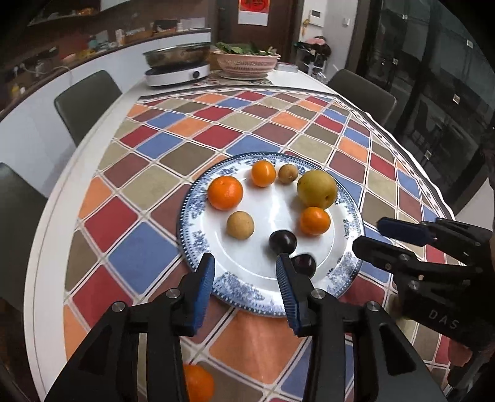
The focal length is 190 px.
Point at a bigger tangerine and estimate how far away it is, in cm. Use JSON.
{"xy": [224, 193], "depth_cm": 19.8}
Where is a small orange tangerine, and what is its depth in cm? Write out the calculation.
Position in the image: (315, 220)
Edges: (314, 207), (314, 236)
Size in the image = 236 − 207 = 29 px
Actual size ≈ 3.1 cm
Depth = focal length × actual size ÷ size in the image = 190 × 3.1 ÷ 29 = 20.3 cm
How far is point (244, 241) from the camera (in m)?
0.197
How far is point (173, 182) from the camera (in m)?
0.246
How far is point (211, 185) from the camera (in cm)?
20.2
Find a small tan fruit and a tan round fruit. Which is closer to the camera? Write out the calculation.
Small tan fruit: pixel (288, 173), depth ≈ 23.7 cm
Tan round fruit: pixel (240, 224), depth ≈ 18.5 cm
Depths: 18.5 < 23.7
Answer: tan round fruit
